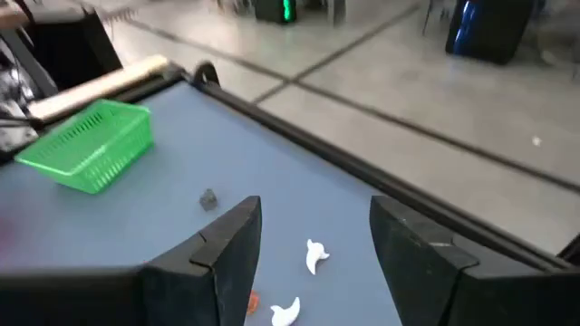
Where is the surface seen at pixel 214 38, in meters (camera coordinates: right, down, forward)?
(-0.723, -1.253, 2.946)

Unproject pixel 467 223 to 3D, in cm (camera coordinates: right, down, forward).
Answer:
(19.2, 6.4, 31.0)

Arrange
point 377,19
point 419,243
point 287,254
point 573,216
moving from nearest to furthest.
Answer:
point 419,243 < point 287,254 < point 573,216 < point 377,19

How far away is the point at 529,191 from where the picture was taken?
4.114 feet

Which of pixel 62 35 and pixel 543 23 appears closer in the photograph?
pixel 62 35

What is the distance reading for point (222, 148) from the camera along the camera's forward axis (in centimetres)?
45.9

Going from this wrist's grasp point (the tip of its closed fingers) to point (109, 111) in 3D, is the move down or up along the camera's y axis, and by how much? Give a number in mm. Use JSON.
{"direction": "up", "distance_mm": 105}

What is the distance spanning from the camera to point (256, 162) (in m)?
0.429

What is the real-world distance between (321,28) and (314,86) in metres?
1.091

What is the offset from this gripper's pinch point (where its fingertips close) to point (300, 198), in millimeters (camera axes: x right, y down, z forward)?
(7, 26, 263)

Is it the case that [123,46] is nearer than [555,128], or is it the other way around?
[555,128]

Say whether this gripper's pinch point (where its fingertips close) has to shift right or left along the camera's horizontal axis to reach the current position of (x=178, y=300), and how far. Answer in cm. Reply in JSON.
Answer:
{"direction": "left", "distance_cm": 2.6}

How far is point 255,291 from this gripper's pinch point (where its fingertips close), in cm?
21.7

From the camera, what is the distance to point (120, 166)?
1.417 feet

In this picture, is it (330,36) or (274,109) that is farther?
(330,36)

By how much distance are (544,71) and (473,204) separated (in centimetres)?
136.4

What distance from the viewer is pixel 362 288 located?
28.3 cm

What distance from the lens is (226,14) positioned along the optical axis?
3.456 meters

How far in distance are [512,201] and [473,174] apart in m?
0.188

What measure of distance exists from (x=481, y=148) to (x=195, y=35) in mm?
2801

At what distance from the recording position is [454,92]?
6.031 ft

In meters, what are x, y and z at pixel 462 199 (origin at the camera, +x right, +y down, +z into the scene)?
(0.759, 0.157, 1.259)

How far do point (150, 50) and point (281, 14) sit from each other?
53.07 inches

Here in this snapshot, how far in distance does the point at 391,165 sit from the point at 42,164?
4.419 ft

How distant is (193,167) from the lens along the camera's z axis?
1.422 feet

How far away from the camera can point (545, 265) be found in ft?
0.891

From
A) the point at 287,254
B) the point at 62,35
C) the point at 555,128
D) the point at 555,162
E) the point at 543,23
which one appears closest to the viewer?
the point at 287,254
